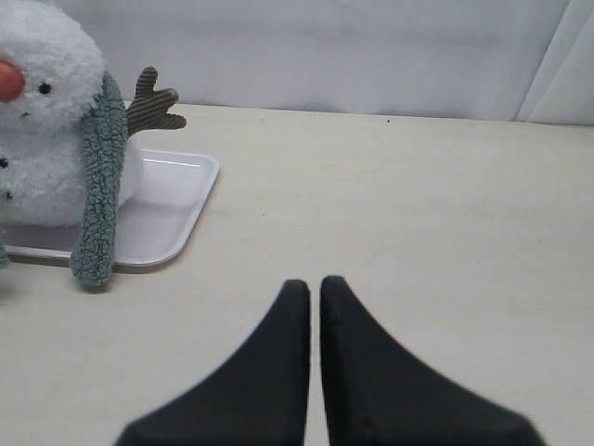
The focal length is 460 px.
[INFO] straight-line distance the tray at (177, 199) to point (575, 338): 14.7 inches
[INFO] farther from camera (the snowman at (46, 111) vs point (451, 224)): point (451, 224)
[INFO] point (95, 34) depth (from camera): 25.3 inches
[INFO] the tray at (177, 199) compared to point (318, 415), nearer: point (318, 415)
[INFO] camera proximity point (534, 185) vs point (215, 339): point (215, 339)
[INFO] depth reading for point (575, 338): 13.9 inches
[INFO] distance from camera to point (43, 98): 13.2 inches
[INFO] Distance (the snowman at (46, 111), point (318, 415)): 11.3 inches
